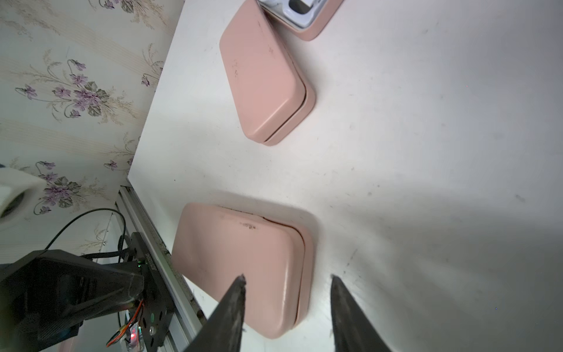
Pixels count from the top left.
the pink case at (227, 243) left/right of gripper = left
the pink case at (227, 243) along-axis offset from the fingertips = 66mm
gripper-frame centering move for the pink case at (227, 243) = 48mm left and 39mm down
